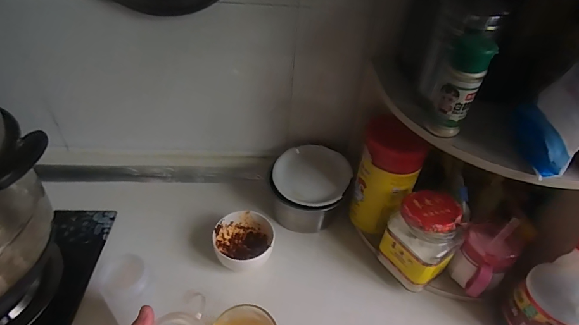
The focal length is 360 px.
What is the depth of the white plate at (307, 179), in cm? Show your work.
Endpoints: (271, 175), (353, 175)
Actual size ~ 15.7 cm
Size in pixels = 353 - 271 = 82 px
Distance from the camera = focal length * actual size / size in pixels = 360 * 15.7 / 82 = 68.9 cm
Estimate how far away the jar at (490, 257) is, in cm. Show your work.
Endpoints: (515, 217), (466, 294)
Actual size ~ 14.6 cm
Size in pixels = sqrt((515 - 466)**2 + (294 - 217)**2) = 91 px
Distance from the camera = focal length * actual size / size in pixels = 360 * 14.6 / 91 = 57.8 cm
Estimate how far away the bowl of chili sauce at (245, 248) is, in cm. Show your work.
Endpoints: (211, 239), (274, 239)
Actual size ~ 11.1 cm
Size in pixels = 274 - 211 = 63 px
Distance from the camera = focal length * actual size / size in pixels = 360 * 11.1 / 63 = 63.4 cm
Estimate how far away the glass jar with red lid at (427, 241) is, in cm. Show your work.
Endpoints: (452, 197), (393, 276)
Actual size ~ 15.8 cm
Size in pixels = sqrt((452 - 393)**2 + (276 - 197)**2) = 99 px
Distance from the camera = focal length * actual size / size in pixels = 360 * 15.8 / 99 = 57.5 cm
